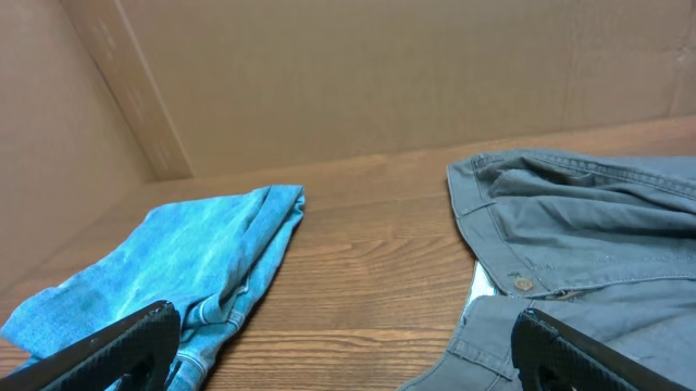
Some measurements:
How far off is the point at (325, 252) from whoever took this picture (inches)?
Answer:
about 16.1 in
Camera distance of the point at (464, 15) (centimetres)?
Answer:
about 49.9 cm
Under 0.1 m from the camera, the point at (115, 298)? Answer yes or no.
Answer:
no
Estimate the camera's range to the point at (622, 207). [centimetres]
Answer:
about 32.0 cm
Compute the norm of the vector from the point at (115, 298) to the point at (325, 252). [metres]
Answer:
about 0.218 m
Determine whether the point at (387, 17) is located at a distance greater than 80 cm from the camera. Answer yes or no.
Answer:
no
